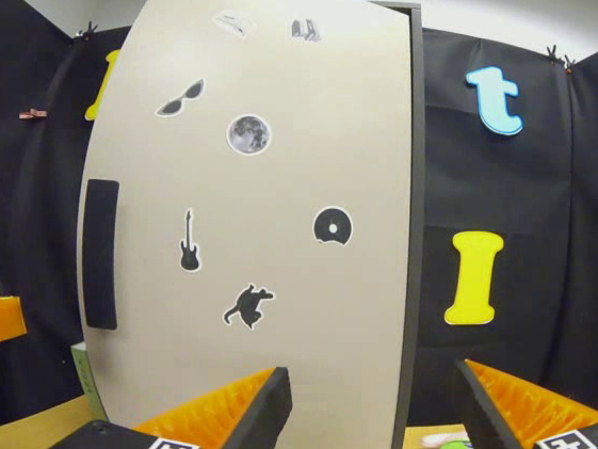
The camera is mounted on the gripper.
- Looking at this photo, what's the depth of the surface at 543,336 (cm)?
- 74.2 cm
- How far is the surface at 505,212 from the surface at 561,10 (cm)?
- 103.3 cm
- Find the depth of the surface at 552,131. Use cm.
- 76.4 cm
